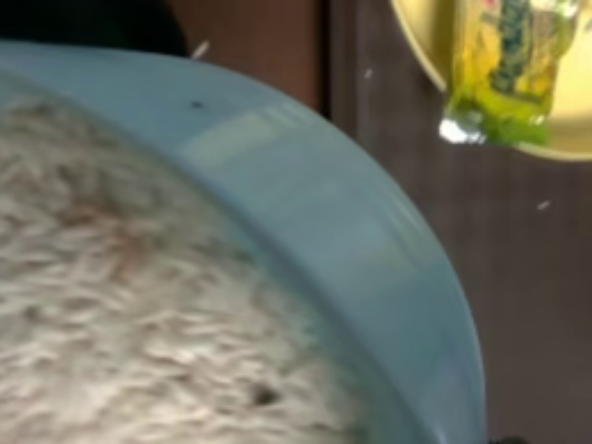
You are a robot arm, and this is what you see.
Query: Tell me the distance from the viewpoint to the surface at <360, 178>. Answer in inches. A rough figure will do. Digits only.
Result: 4
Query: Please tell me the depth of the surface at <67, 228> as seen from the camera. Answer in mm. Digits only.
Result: 124
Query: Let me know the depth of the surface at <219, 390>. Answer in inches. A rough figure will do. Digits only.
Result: 5
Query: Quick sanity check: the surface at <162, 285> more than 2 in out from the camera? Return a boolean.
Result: True
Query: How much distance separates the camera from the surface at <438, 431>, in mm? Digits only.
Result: 76
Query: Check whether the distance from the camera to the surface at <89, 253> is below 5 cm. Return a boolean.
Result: False
